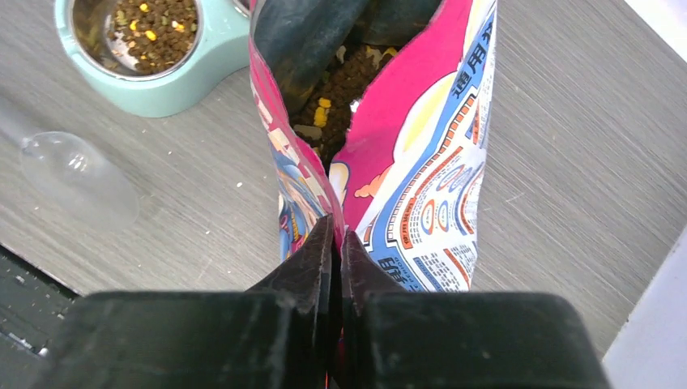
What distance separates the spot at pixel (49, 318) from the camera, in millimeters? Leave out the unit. 356
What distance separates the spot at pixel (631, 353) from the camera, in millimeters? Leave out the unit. 476
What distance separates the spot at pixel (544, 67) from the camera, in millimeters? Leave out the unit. 456
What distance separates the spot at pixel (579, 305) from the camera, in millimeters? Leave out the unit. 465
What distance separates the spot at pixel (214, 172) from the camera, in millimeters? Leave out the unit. 387
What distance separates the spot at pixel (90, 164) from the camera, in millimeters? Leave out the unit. 349
